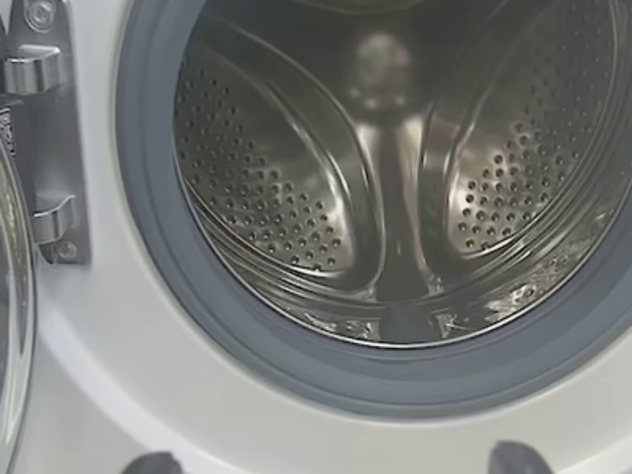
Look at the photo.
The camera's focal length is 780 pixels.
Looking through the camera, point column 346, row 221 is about 76 cm away.
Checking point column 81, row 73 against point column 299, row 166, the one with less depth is point column 81, row 73.
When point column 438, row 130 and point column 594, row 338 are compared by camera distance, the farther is point column 438, row 130.
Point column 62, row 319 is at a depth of 44 cm.
